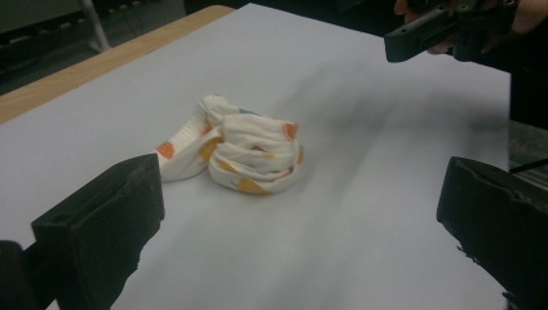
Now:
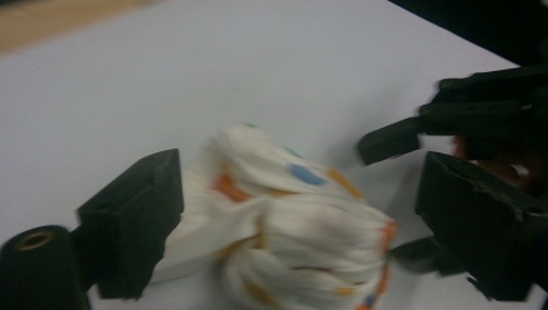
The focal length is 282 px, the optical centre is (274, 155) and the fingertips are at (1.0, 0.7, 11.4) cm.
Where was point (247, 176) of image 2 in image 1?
[217, 120]
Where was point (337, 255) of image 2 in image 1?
[260, 136]
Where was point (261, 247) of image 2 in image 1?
[223, 141]
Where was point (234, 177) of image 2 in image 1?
[211, 123]
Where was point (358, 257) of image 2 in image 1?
[272, 137]
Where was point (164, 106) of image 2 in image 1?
[170, 100]
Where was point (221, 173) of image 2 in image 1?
[204, 126]
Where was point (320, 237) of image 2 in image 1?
[249, 127]
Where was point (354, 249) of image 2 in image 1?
[269, 132]
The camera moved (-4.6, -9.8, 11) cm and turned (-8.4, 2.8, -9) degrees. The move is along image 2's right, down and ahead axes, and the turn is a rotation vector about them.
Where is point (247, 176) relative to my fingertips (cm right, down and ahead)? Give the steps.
Match in image 1: (217, 120)
Lens distortion: small
Corrected for the turn = (217, 120) rotated by (8.4, -2.8, 9) degrees = (210, 66)
Shift in y = 66 - 176 = -110 px
Pixels from centre = 66 - 155 = -89 px
Depth = (focal length × move down - pixels from centre × move ahead) / shift = (282 × (-9.8) - (-89) × 11) / (-110) = (-2763.6 - (-979)) / (-110) = -1784.6 / (-110) = 16.2 cm
Right of the camera = (x - centre x) × depth / focal length = (247 - 274) × 16.2 / 282 = -1.6 cm
Down from the camera = (y - centre y) × depth / focal length = (176 - 155) × 16.2 / 282 = 1.2 cm
From the fingertips = (right, down, depth) - fingertips = (-1.6, 1.2, 16.2) - (1.0, 0.7, 11.4) = (-2.6, 0.5, 4.8) cm
Between the fingers? no
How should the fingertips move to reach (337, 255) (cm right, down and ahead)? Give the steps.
Match in image 1: (260, 136)
Lens distortion: small
Corrected for the turn = (260, 136) rotated by (8.4, -2.8, 9) degrees = (252, 91)
Shift in y = 91 - 255 = -164 px
Pixels from centre = 91 - 155 = -64 px
Depth = (focal length × move down - pixels from centre × move ahead) / shift = (282 × (-9.8) - (-64) × 11) / (-164) = (-2763.6 - (-704)) / (-164) = -2059.6 / (-164) = 12.6 cm
Right of the camera = (x - centre x) × depth / focal length = (337 - 274) × 12.6 / 282 = 2.8 cm
Down from the camera = (y - centre y) × depth / focal length = (255 - 155) × 12.6 / 282 = 4.5 cm
From the fingertips = (right, down, depth) - fingertips = (2.8, 4.5, 12.6) - (1.0, 0.7, 11.4) = (1.8, 3.8, 1.2) cm
Between the fingers? no
